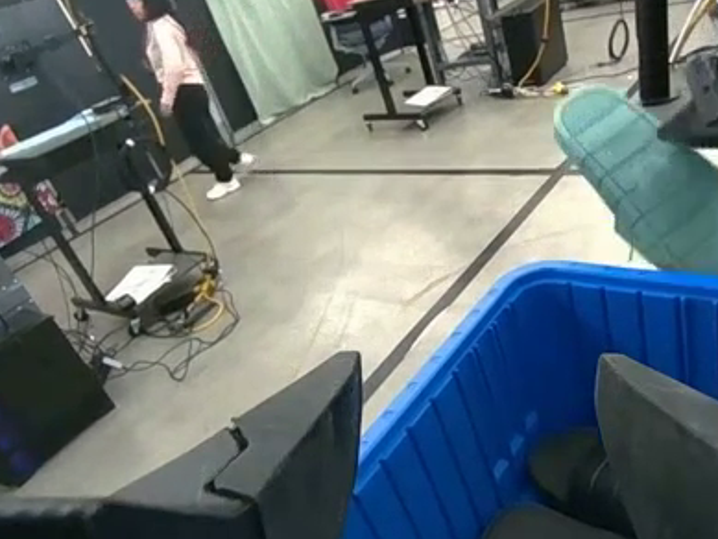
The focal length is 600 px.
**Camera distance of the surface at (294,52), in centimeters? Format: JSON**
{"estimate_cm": 544.5}

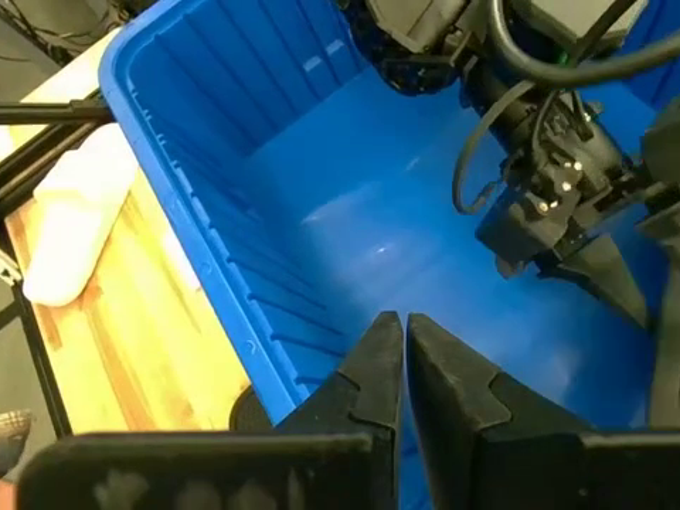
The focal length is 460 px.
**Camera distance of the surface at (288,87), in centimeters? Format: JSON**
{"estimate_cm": 52.3}

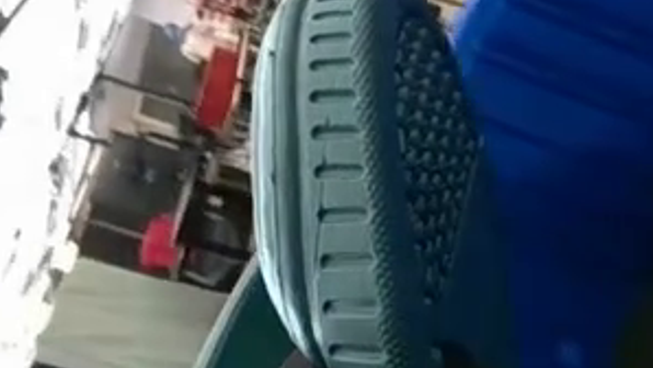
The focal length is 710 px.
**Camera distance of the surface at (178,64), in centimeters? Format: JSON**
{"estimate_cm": 518.6}

